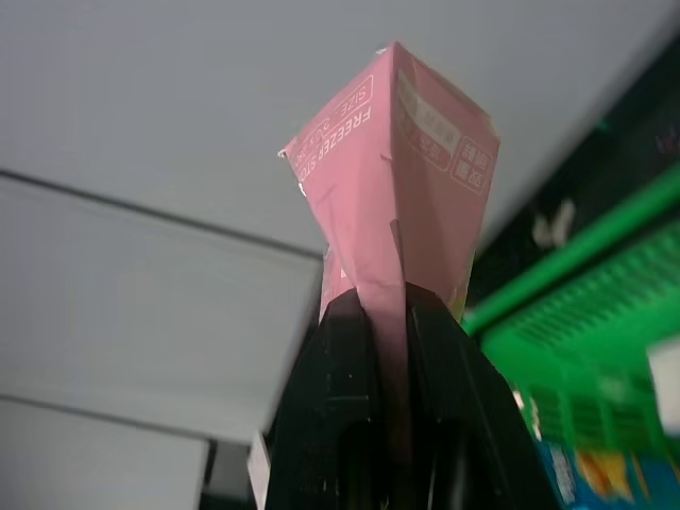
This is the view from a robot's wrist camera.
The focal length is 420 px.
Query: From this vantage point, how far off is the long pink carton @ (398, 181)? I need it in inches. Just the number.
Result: 3.8
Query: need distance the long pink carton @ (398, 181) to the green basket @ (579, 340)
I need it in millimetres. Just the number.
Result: 285
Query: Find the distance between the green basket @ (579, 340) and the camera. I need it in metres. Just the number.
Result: 0.312
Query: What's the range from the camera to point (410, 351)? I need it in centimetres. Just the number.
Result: 7.2
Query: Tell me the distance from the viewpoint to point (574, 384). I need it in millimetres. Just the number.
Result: 334
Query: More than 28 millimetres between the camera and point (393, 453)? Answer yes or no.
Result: yes
